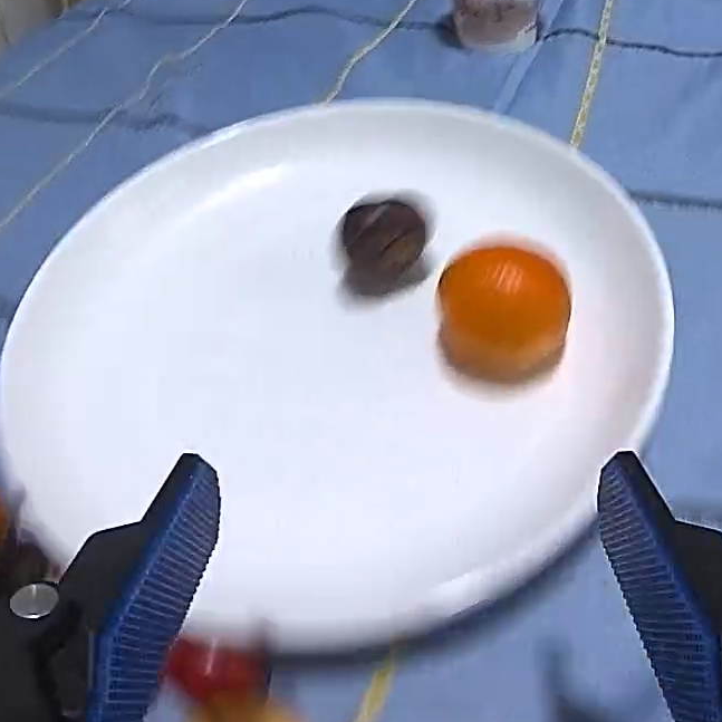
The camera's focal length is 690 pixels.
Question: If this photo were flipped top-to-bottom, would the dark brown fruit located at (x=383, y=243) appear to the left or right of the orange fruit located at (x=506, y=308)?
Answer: Left.

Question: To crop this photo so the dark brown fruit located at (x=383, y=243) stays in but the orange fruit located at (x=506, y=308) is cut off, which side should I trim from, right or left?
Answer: Right.

